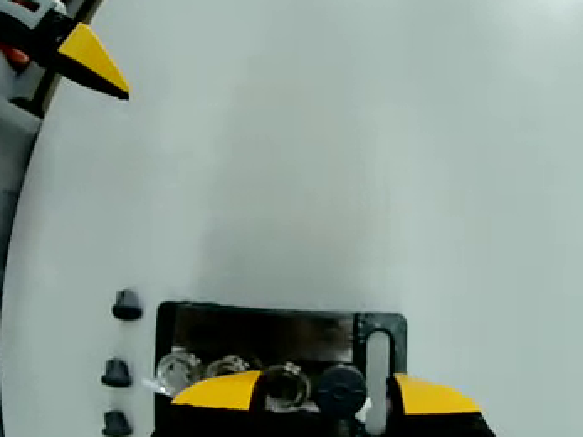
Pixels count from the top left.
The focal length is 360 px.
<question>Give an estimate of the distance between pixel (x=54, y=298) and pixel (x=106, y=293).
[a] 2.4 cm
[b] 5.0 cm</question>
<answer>b</answer>
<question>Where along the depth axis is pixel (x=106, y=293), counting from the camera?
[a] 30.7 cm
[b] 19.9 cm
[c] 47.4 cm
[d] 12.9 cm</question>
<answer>b</answer>
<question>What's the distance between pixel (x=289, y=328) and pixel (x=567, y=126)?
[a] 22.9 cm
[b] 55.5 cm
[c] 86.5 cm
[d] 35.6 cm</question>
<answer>a</answer>
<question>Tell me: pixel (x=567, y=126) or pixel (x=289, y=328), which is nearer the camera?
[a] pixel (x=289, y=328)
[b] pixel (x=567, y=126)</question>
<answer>a</answer>
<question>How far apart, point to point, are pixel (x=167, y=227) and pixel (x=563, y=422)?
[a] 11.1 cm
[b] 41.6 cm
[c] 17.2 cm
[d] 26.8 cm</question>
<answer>d</answer>
